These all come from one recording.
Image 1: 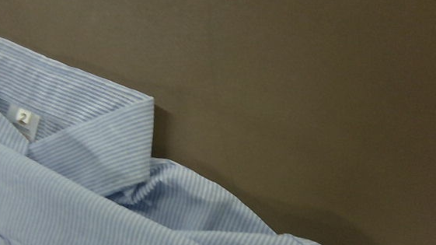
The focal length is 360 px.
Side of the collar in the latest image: left.
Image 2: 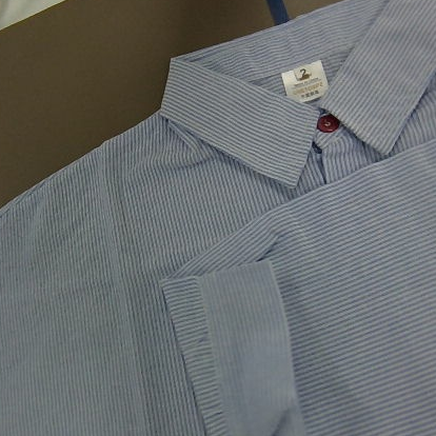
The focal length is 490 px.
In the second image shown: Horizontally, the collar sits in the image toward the right.
